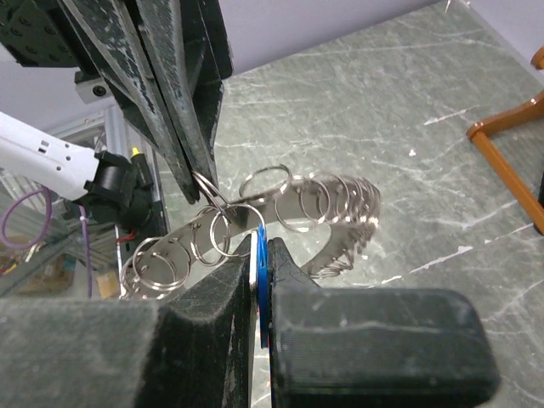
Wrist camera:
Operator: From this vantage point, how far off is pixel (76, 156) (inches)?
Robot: Close to 17.1 in.
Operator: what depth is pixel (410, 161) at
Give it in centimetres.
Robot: Estimated at 56.2 cm.
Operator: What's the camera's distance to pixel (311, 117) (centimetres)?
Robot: Depth: 63.4 cm.
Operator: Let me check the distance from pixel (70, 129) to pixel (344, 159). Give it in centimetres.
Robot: Around 58.8 cm.
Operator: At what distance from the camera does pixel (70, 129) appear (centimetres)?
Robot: Depth: 71.7 cm.
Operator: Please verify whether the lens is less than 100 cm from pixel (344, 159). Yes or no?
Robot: Yes
